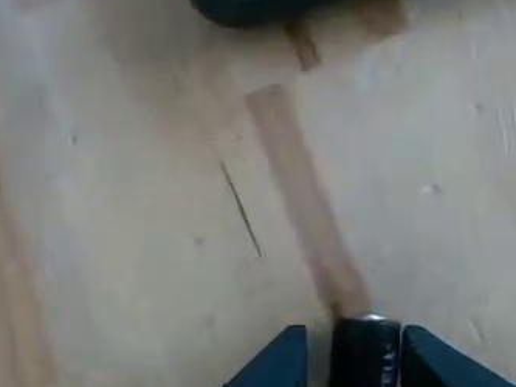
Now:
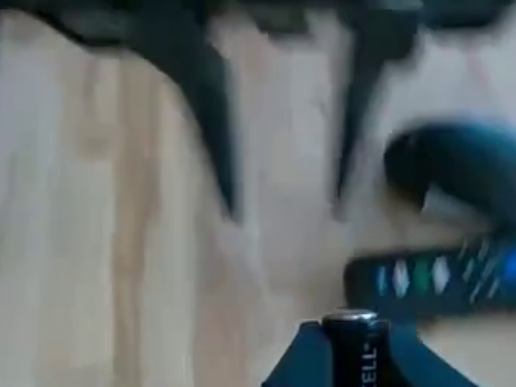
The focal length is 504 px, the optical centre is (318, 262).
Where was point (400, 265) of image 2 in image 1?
out of view
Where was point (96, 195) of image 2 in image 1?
out of view
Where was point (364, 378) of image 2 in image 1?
on the gripper
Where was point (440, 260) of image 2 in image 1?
out of view
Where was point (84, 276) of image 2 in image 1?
out of view
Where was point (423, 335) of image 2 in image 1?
[383, 31]
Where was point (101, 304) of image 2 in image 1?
out of view
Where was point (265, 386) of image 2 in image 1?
on the gripper
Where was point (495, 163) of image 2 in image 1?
out of view
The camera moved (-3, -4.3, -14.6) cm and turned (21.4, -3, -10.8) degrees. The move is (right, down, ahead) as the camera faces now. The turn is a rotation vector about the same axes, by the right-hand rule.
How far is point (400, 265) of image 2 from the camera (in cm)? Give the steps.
In image 1: out of view, so can't triangulate
Estimated depth ≈ 27.0 cm
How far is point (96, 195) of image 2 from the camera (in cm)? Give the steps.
In image 1: out of view, so can't triangulate
Estimated depth ≈ 32.9 cm
